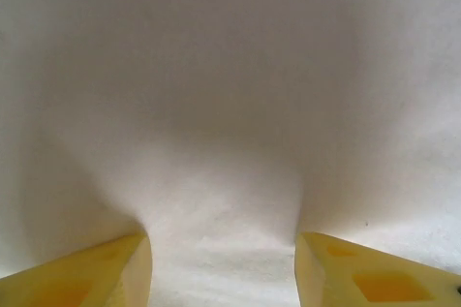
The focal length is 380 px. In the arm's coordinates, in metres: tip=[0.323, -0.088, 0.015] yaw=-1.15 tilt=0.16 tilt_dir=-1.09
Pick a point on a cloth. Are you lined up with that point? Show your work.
Cloth: pixel (222, 65)
Where the gripper would land: (220, 242)
Gap right in the image ≈ 0.000 m
Gap up in the image ≈ 0.047 m
Image right, in the arm's axes = (cos(yaw), sin(yaw)) = (cos(-1.15), sin(-1.15)) = (0.408, -0.913)
Image up, in the arm's axes = (-sin(yaw), cos(yaw)) = (0.913, 0.408)
Move = gap right × image right + gap up × image up = 0.000 × (0.408, -0.913) + 0.047 × (0.913, 0.408) = (0.043, 0.019) m
Goal = tip + move = (0.323, -0.088) + (0.043, 0.019) = (0.366, -0.069) m
Length of the move = √(0.043² + 0.019²) = 0.047 m
Lined up (within 0.02 m)? 0.047 ≥ 0.02, so no
